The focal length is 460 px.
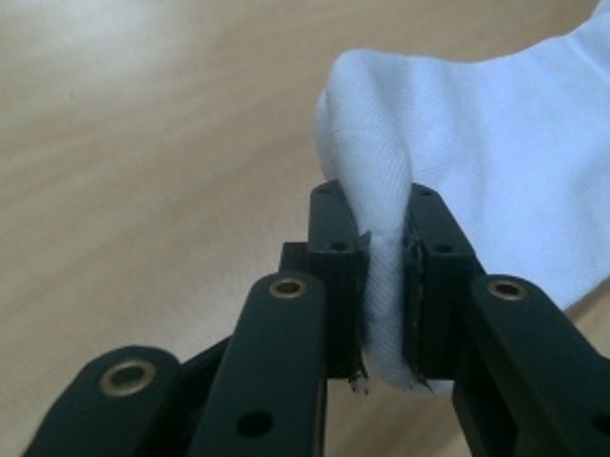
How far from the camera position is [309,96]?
187mm

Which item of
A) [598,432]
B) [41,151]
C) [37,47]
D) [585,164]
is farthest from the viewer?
[37,47]

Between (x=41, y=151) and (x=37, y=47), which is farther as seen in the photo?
(x=37, y=47)

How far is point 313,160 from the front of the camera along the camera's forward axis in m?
0.173

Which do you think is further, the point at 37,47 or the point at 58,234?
the point at 37,47

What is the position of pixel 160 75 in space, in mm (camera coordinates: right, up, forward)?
(-58, 62, 192)

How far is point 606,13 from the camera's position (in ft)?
0.552

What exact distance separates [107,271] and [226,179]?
0.050m

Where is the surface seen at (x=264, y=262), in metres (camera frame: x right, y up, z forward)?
(-0.013, -0.011, 0.154)

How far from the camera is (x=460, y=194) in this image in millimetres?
132

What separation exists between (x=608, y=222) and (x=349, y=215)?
10.3cm

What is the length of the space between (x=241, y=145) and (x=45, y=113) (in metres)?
0.075

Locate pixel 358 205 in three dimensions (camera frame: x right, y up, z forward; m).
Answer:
(0.012, 0.005, 0.102)

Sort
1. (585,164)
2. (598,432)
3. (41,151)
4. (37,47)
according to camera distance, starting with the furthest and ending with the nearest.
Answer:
(37,47) → (41,151) → (585,164) → (598,432)

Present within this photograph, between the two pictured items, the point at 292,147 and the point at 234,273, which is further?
the point at 292,147

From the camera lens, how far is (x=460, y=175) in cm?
13.4

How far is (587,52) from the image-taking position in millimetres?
171

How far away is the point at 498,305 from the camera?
0.070 meters

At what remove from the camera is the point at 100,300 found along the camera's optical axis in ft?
0.485

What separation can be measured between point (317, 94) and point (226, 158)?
0.047 metres

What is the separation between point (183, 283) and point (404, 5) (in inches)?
6.41

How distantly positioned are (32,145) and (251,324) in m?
0.146

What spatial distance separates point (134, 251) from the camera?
0.509 feet
